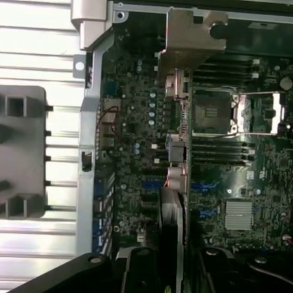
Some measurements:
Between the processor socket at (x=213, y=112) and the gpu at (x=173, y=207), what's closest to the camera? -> The gpu is in front.
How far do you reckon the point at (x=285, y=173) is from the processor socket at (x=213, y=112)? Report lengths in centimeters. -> Looks like 15.0 cm.
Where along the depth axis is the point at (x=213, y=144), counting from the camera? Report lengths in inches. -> Close to 16.6 in.
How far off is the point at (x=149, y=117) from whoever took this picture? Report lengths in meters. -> Approximately 0.422 m.
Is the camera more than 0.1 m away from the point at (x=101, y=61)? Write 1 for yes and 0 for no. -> 1
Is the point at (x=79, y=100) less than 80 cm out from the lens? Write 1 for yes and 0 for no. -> 1
